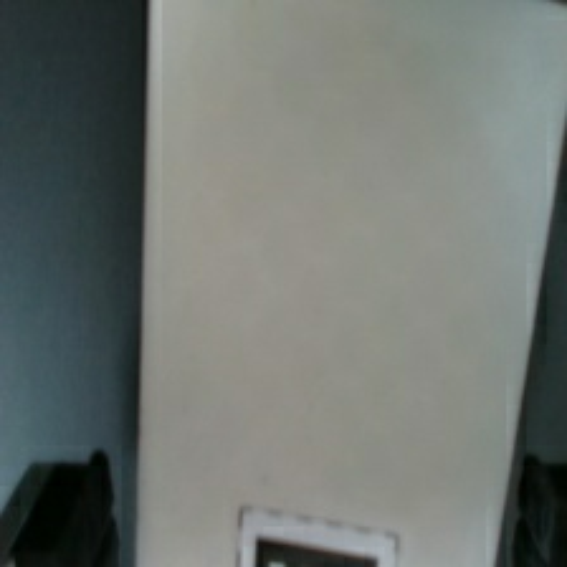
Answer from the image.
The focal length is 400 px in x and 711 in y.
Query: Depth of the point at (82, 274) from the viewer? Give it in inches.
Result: 3.5 in
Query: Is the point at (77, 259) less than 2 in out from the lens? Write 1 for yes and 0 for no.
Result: 0
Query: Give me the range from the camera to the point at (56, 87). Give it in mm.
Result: 85 mm
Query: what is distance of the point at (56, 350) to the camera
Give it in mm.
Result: 92 mm
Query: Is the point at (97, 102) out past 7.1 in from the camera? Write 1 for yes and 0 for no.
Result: 0
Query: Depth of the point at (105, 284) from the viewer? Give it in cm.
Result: 9.0 cm
